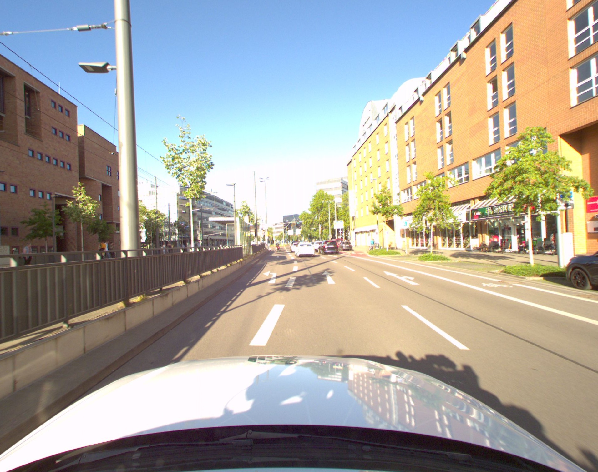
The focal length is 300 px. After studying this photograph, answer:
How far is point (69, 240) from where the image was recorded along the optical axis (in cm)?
3734

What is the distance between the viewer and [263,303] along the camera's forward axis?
747cm

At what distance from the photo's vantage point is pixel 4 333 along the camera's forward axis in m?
2.68

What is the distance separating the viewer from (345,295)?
8931 mm

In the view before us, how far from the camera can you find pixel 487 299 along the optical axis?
8.43 meters

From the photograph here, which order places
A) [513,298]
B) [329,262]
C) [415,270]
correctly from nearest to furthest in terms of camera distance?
[513,298] → [415,270] → [329,262]

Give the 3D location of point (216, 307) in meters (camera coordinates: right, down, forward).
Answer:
(-1.99, 1.69, 7.06)

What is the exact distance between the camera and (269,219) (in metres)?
66.0

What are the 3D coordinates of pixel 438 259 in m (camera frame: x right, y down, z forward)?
(9.65, 1.64, 22.41)

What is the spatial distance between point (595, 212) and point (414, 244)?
2311 centimetres

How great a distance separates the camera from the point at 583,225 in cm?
1992

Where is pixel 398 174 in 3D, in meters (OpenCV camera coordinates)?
(13.78, -8.53, 44.50)

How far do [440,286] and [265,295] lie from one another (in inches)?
241

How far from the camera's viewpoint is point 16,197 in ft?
95.1

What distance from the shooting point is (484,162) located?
26849 mm

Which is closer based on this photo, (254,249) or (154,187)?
(254,249)

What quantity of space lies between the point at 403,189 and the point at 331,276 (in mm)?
33058

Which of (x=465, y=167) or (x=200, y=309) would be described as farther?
(x=465, y=167)

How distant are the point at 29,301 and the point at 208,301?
4780mm

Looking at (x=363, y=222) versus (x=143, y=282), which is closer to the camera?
(x=143, y=282)

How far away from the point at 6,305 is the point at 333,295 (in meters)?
7.29

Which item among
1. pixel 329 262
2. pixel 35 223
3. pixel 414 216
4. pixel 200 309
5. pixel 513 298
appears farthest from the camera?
pixel 35 223

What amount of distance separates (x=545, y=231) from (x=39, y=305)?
89.1 feet
